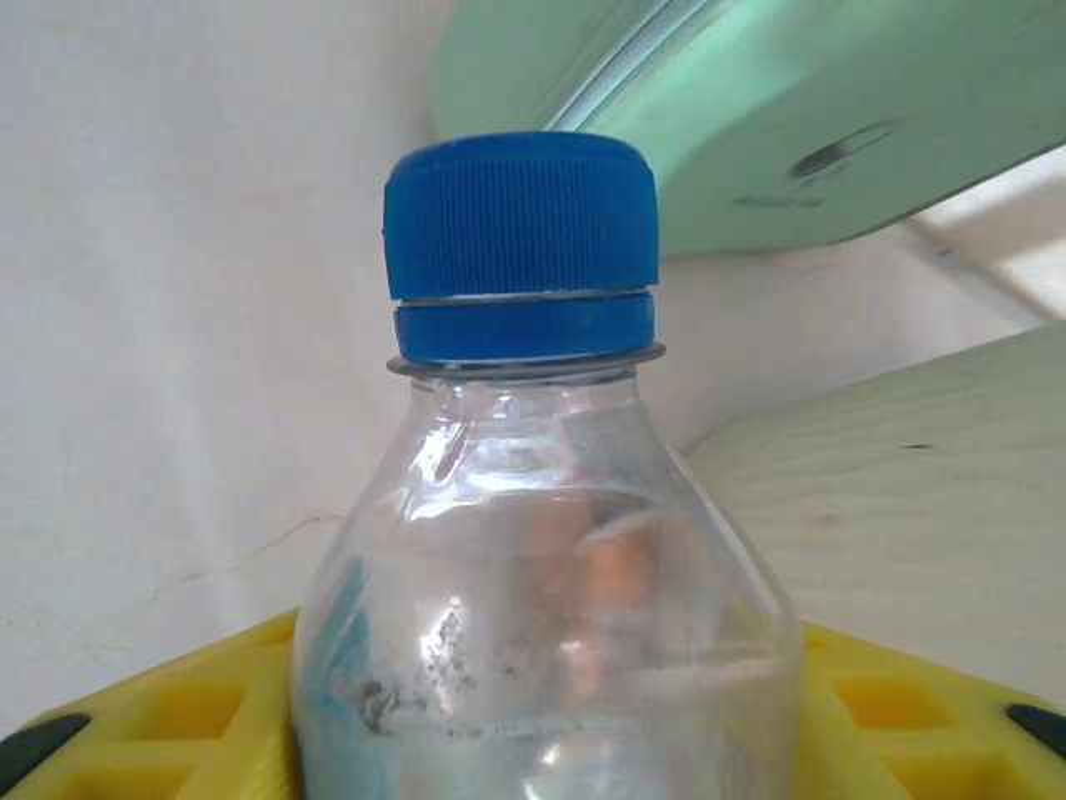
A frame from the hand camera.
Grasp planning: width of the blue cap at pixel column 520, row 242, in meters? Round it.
0.03 meters
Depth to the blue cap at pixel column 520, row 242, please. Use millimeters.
About 72 millimeters from the camera.
